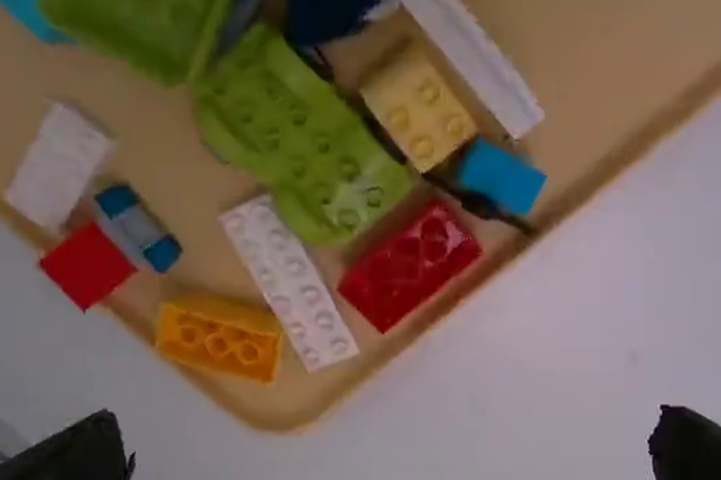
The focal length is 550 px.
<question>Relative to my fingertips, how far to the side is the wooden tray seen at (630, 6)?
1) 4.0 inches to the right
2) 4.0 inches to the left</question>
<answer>1)</answer>
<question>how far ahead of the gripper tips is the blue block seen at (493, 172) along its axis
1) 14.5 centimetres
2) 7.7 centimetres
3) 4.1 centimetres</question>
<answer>1)</answer>
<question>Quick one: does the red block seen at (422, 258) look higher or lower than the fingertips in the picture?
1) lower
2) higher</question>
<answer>2)</answer>
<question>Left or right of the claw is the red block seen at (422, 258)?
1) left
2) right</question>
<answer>2)</answer>
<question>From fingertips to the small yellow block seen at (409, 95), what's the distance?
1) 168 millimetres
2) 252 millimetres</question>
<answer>1)</answer>
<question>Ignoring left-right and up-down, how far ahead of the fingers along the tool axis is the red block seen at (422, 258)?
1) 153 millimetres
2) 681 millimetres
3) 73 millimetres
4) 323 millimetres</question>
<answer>1)</answer>
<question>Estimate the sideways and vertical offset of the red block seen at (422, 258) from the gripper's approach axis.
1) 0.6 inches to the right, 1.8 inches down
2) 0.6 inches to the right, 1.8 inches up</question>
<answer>1)</answer>
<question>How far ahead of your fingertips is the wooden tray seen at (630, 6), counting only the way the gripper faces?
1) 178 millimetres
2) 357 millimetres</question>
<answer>1)</answer>
